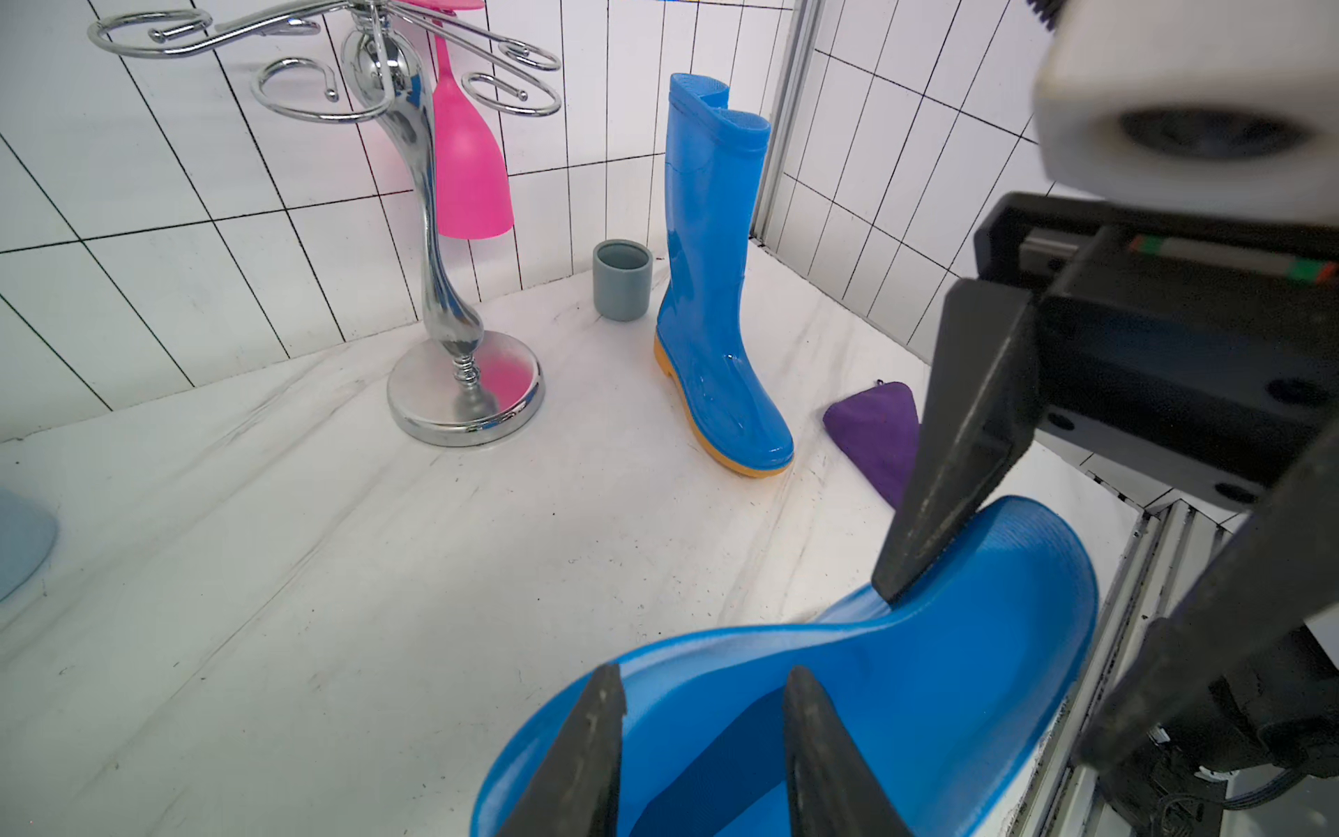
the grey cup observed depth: 22 inches
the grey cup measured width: 3 inches
